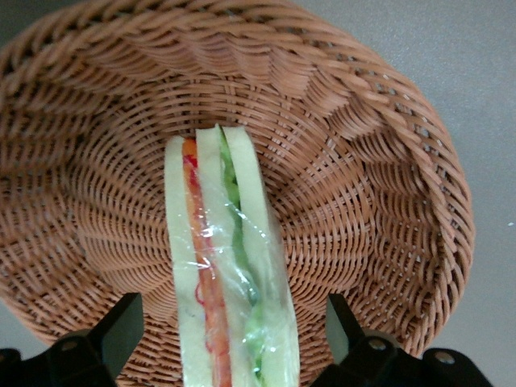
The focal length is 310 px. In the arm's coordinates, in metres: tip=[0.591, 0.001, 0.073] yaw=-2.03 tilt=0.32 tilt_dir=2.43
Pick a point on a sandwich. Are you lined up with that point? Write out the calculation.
Sandwich: at (226, 266)
Spot straight below the gripper: (237, 297)
Error right in the image ≈ -0.003 m
Error up in the image ≈ 0.028 m
Image right, in the arm's axes = (cos(yaw), sin(yaw)) = (cos(-2.03), sin(-2.03)) = (-0.443, -0.896)
Image up, in the arm's axes = (-sin(yaw), cos(yaw)) = (0.896, -0.443)
Move = error right × image right + error up × image up = -0.003 × (-0.443, -0.896) + 0.028 × (0.896, -0.443) = (0.026, -0.010) m
Target = tip + move = (0.591, 0.001) + (0.026, -0.010) = (0.617, -0.009) m
Distance to move = √(0.026² + (-0.010)²) = 0.028 m
Lined up (within 0.02 m)? 0.028 ≥ 0.02, so no
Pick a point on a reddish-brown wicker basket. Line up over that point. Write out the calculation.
Reddish-brown wicker basket: at (363, 161)
Spot straight below the gripper: (237, 297)
Error right in the image ≈ 0.070 m
Error up in the image ≈ 0.053 m
Image right, in the arm's axes = (cos(yaw), sin(yaw)) = (cos(-2.03), sin(-2.03)) = (-0.443, -0.896)
Image up, in the arm's axes = (-sin(yaw), cos(yaw)) = (0.896, -0.443)
Move = error right × image right + error up × image up = 0.070 × (-0.443, -0.896) + 0.053 × (0.896, -0.443) = (0.016, -0.086) m
Target = tip + move = (0.591, 0.001) + (0.016, -0.086) = (0.607, -0.085) m
Distance to move = √(0.016² + (-0.086)²) = 0.087 m
Lined up before the move (within 0.02 m)? 0.087 ≥ 0.02, so no
